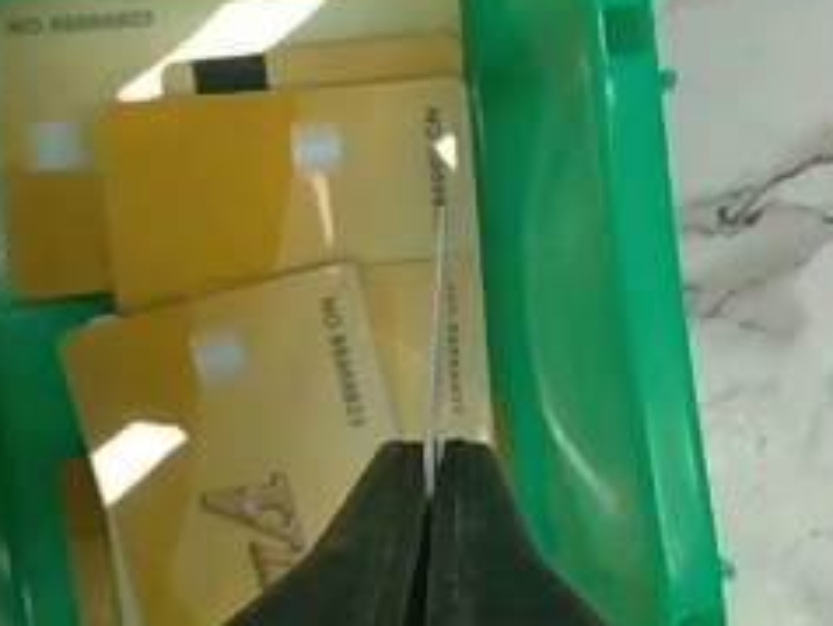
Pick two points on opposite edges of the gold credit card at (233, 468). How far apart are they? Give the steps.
True size ≈ 5.4 cm
Endpoints: (102, 499), (395, 431)
Size in pixels = √((395 - 102)² + (499 - 431)²) = 301 px
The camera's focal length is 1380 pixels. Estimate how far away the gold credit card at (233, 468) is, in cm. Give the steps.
Depth = focal length · true size / size in pixels = 1380 · 5.4 / 301 = 24.8 cm
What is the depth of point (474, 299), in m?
0.26
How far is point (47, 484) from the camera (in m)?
0.25
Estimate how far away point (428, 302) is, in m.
0.25
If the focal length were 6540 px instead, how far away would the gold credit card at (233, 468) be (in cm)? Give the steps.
Depth = focal length · true size / size in pixels = 6540 · 5.4 / 301 = 117.3 cm
